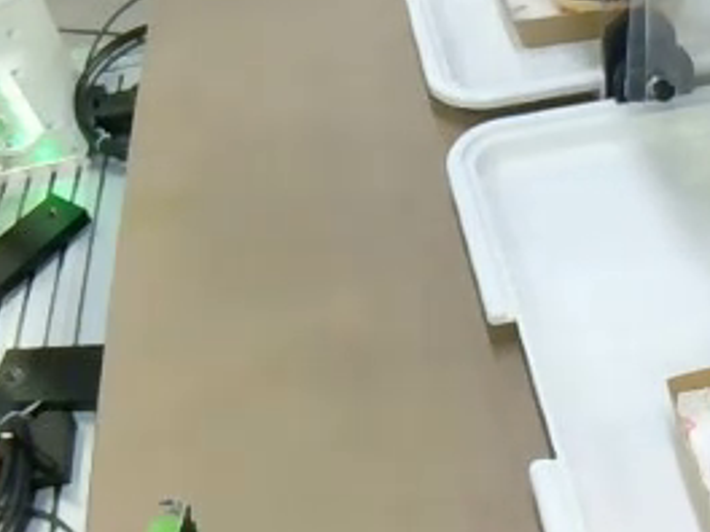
the surface at (286, 81) camera depth ... 79.5 centimeters.
depth at the surface at (482, 514) ... 47.9 centimeters.
depth reading for the surface at (60, 130) ... 103.7 centimeters.
the surface at (267, 490) camera depth ... 51.4 centimeters.
